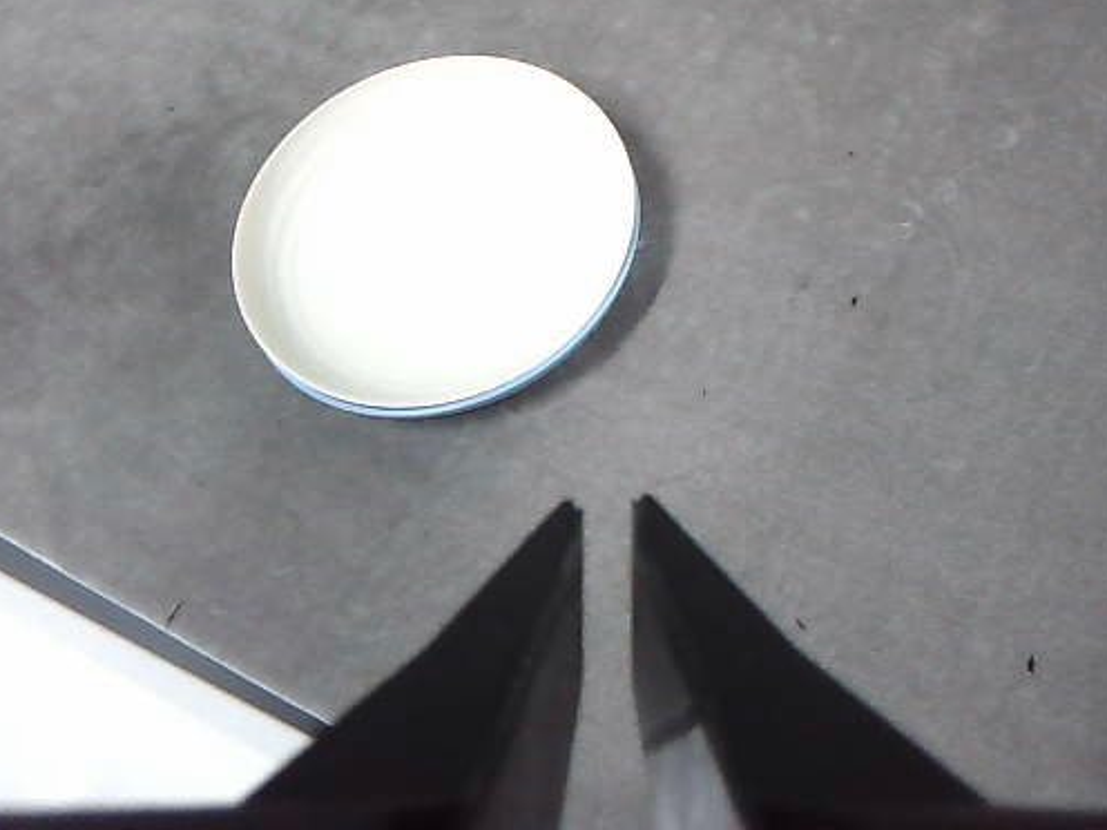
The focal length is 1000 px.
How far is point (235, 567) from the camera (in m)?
0.44
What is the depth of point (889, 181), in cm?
48.9
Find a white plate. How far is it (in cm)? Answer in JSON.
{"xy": [434, 239], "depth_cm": 50.8}
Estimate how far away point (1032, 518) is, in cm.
39.0
